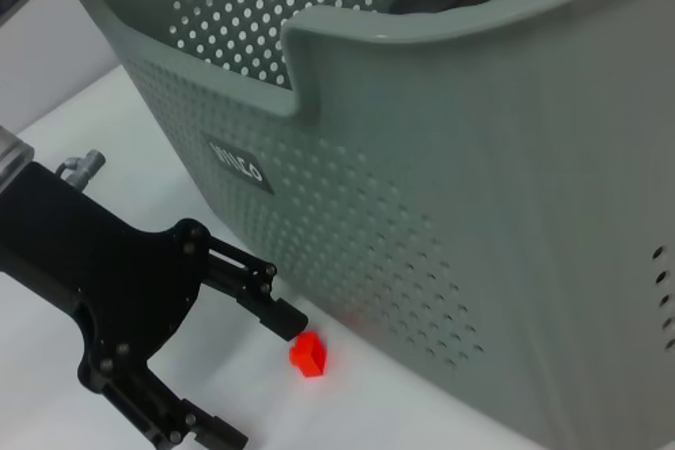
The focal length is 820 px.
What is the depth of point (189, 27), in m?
0.502
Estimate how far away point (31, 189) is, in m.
0.329
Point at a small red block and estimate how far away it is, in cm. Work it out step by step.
Pixel: (308, 354)
Edge pixels: (308, 332), (308, 377)
Size in the image = 377 − 332 = 45 px
True size ≈ 2.1 cm
Depth = focal length × true size / size in the image = 820 × 2.1 / 45 = 38.3 cm
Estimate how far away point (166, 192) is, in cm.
57.3
